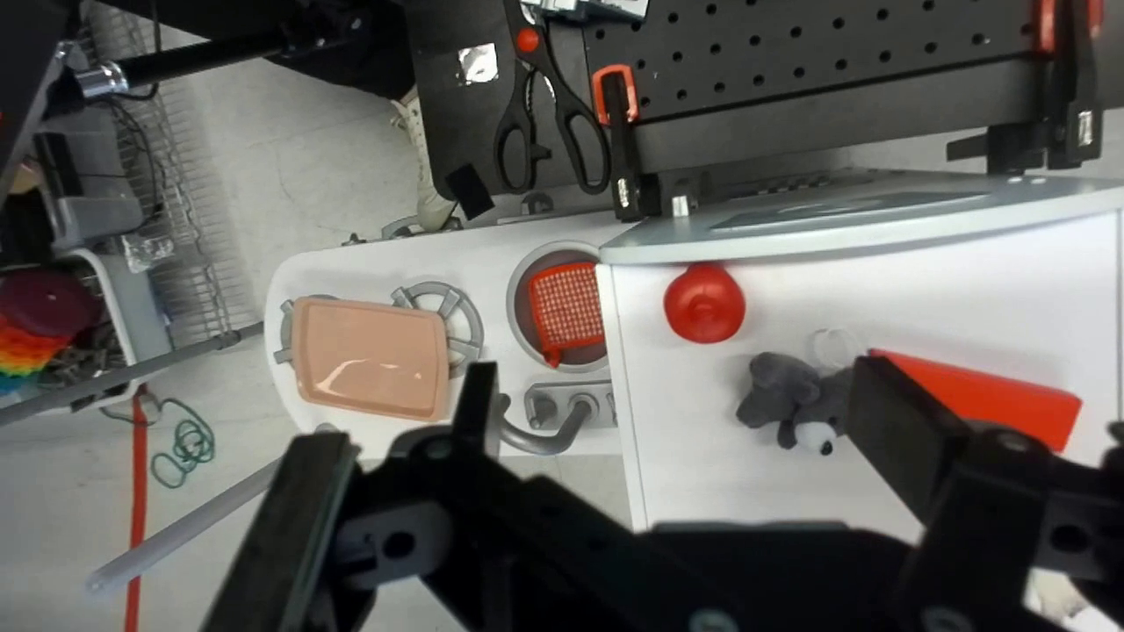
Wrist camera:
What depth does the camera see the checked cloth at?
It's roughly 80 centimeters from the lens.
depth from camera for the red block
Looks like 32 centimeters.
narrower than 6 centimeters, the red pepper? Write 1 for yes and 0 for no.
1
